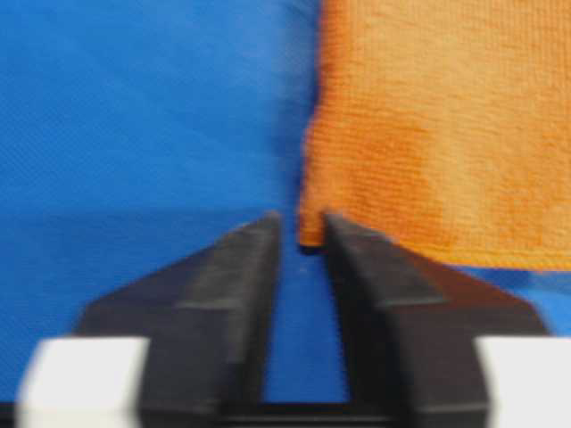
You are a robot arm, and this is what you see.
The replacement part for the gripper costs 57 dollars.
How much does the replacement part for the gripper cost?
The replacement part costs 57 dollars.
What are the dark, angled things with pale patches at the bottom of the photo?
The gripper's fingers.
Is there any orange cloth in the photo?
Yes, there is.
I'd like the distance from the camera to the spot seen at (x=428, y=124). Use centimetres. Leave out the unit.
17.0
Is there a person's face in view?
No, there isn't.
